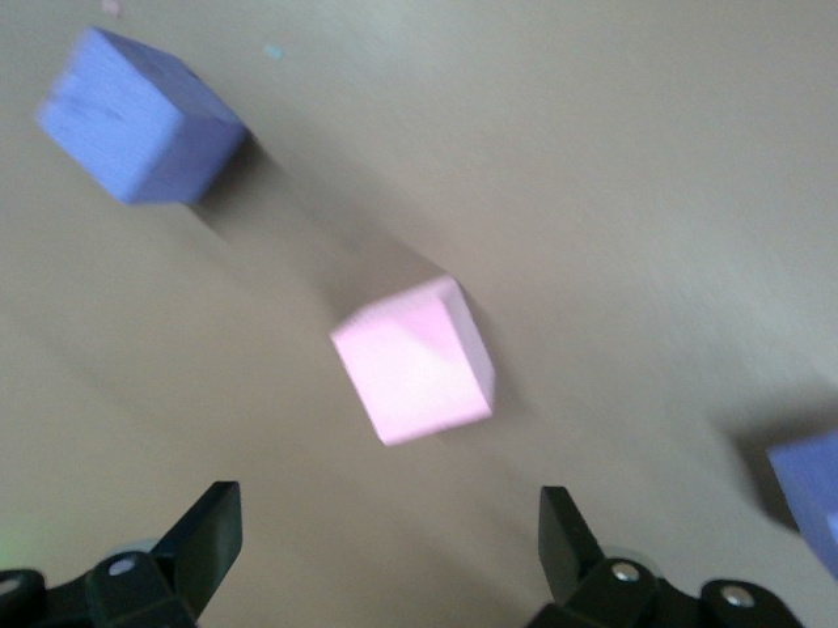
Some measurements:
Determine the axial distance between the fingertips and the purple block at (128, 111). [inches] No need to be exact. 3 inches
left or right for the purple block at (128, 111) left
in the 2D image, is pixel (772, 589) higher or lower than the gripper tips lower
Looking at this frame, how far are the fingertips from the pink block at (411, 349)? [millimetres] 91 millimetres
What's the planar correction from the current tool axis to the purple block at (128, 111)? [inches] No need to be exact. 5 inches to the left / 6 inches up
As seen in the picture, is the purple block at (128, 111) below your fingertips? no
